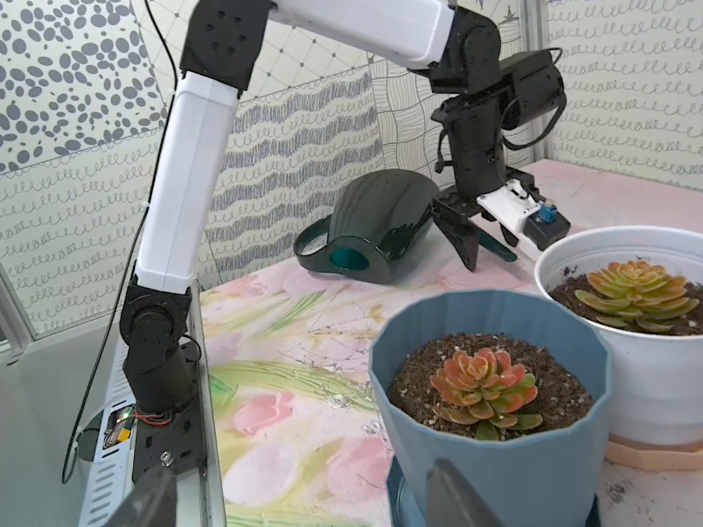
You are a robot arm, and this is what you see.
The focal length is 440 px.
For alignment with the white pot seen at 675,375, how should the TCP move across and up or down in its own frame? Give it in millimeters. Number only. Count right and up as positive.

226, -99

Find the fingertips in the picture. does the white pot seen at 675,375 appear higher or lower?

higher

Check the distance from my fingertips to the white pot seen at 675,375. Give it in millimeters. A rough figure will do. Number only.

282

